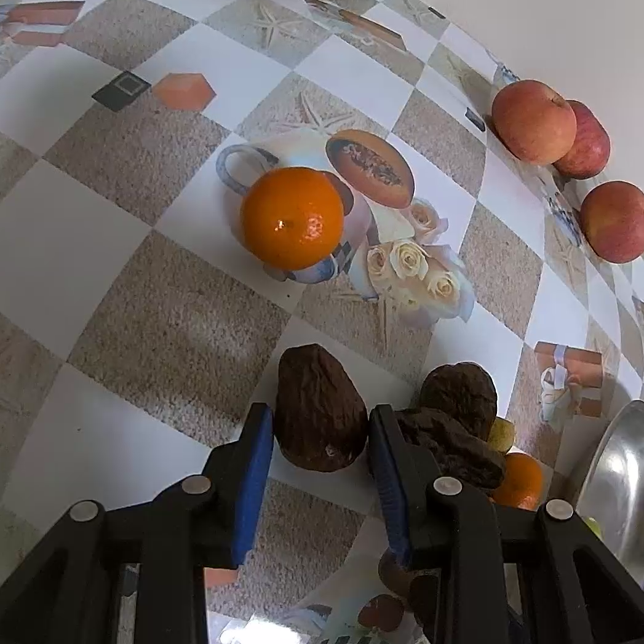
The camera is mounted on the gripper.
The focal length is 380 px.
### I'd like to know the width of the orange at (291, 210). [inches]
about 1.5 in

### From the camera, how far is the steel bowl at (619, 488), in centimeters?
about 23.1 cm

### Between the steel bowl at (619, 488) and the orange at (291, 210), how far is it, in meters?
about 0.357 m

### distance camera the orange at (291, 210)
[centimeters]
about 12.7 cm

